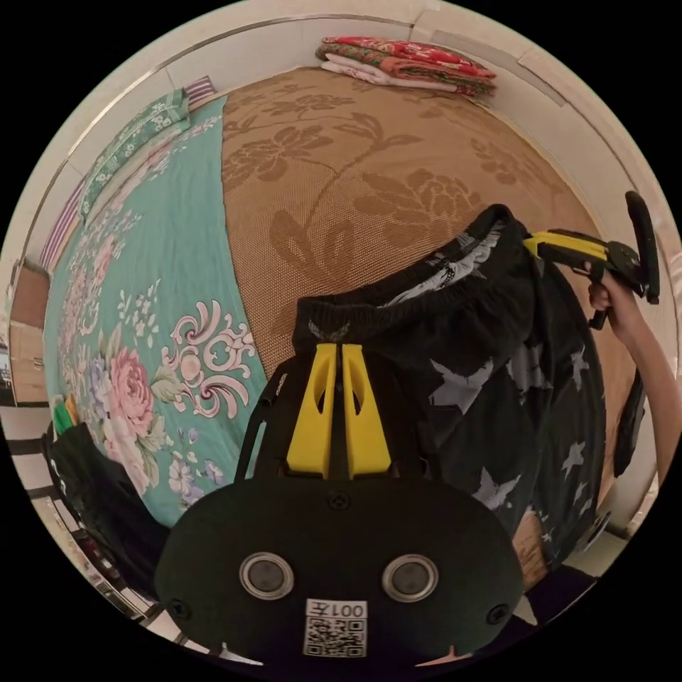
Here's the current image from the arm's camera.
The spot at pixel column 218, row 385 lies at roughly 179 mm from the camera.
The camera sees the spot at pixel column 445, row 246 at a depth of 197 mm.
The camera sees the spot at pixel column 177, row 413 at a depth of 174 mm.
